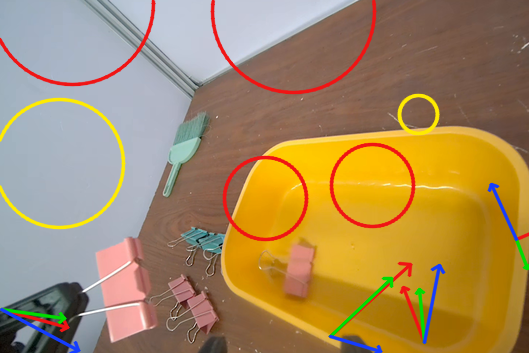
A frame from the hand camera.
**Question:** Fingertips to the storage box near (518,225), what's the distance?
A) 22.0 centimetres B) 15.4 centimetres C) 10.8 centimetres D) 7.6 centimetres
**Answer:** B) 15.4 centimetres

